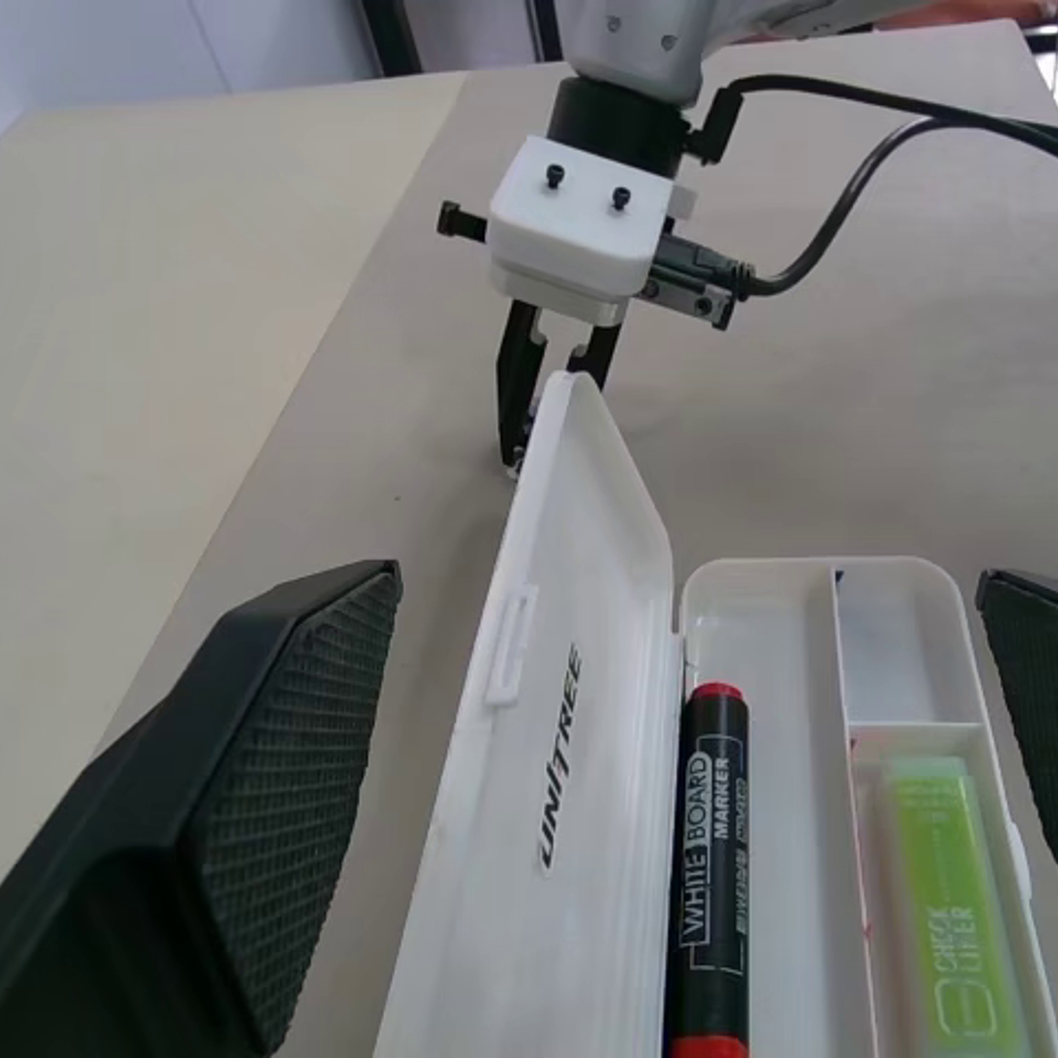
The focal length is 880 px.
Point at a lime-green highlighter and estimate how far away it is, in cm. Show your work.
Position in the image: (964, 990)
Edges: (894, 917), (998, 902)
Size in pixels = sqrt((998 - 894)**2 + (917 - 902)**2) = 105 px
True size ~ 2.4 cm
Distance = focal length * true size / size in pixels = 880 * 2.4 / 105 = 20.1 cm
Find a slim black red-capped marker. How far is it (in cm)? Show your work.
Position in the image: (708, 946)
Edges: (673, 870), (748, 870)
Size in pixels = 748 - 673 = 75 px
True size ~ 1.8 cm
Distance = focal length * true size / size in pixels = 880 * 1.8 / 75 = 21.1 cm
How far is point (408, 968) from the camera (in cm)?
12.3
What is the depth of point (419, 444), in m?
0.353
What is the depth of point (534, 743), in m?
0.177
